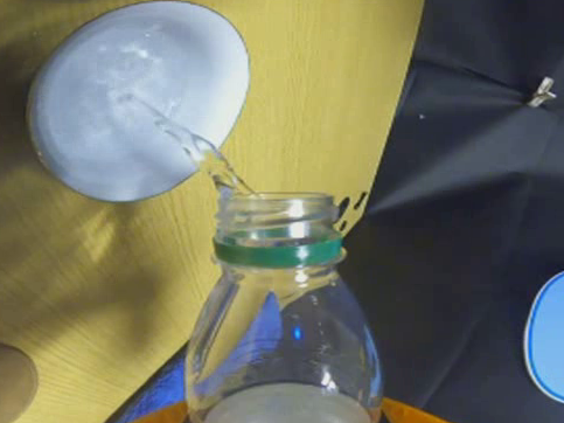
Prompt: Tell me the distance between the spot at pixel (388, 215) and the spot at pixel (403, 192).
[A] 59 mm
[B] 128 mm
[C] 27 mm
Response: [A]

Prompt: Between the spot at pixel (409, 285) and the spot at pixel (491, 166), how far is it?
[A] 277 mm
[B] 441 mm
Response: [A]

Prompt: What depth would a depth sensor at the camera report for the spot at pixel (180, 212)?
[A] 460 mm
[B] 1500 mm
[C] 255 mm
[D] 831 mm
Response: [C]

Prompt: For the log: distance between the spot at pixel (180, 212) and the spot at pixel (452, 356)?
[A] 634 mm
[B] 301 mm
[C] 437 mm
[D] 208 mm
Response: [C]

